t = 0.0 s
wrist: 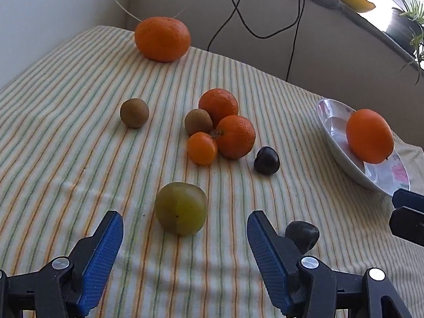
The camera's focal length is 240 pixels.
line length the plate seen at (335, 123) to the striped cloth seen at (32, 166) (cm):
35.0
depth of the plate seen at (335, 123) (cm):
29.1
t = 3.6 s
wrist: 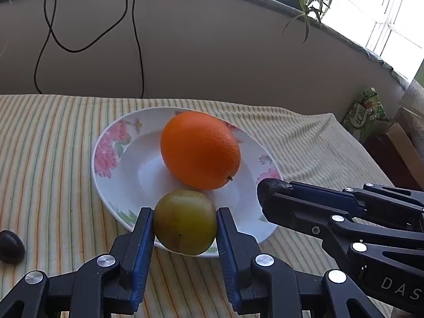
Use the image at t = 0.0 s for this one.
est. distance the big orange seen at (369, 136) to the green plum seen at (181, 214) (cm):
25.0
